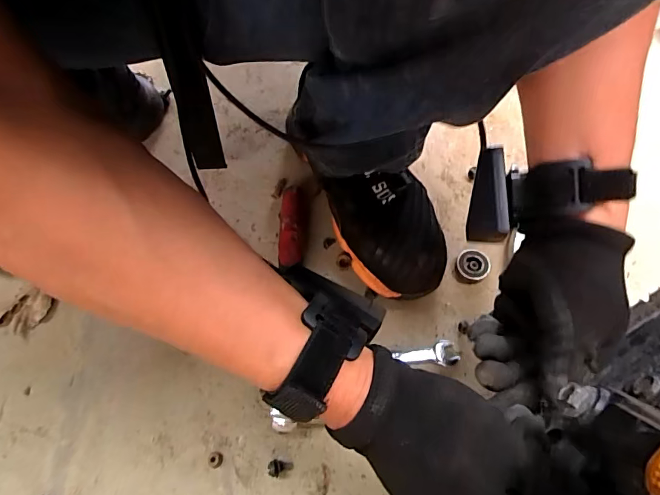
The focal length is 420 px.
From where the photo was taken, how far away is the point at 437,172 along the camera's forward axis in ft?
1.650

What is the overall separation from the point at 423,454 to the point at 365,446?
2.8 centimetres

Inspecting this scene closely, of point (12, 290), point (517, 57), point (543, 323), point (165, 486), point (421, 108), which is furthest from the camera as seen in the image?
point (12, 290)

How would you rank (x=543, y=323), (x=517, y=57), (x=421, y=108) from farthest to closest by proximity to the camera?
(x=543, y=323) > (x=421, y=108) > (x=517, y=57)

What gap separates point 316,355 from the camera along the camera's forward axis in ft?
0.637

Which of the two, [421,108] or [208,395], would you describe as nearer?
[421,108]

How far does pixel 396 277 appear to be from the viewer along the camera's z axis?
39.0cm

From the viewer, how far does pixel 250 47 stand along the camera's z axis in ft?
1.080

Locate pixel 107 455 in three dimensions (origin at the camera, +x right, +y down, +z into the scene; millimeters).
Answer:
(-198, 185, 363)

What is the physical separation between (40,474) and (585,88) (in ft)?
1.684

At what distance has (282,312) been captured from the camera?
0.652ft

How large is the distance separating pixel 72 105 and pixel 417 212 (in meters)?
0.303

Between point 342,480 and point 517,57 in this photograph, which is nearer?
point 517,57

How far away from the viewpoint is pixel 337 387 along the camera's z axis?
194 millimetres

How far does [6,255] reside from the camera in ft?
0.541

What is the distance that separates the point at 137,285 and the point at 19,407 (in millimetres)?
323

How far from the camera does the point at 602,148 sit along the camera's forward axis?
26.6cm

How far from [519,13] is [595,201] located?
17.2cm

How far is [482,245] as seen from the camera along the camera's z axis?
45.9 cm

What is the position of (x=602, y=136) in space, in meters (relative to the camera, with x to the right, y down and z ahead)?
(0.169, -0.069, 0.264)

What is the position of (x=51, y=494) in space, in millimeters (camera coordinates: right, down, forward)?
(-239, 212, 348)

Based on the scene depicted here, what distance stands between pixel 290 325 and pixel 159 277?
0.207ft

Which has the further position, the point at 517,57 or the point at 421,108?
the point at 421,108
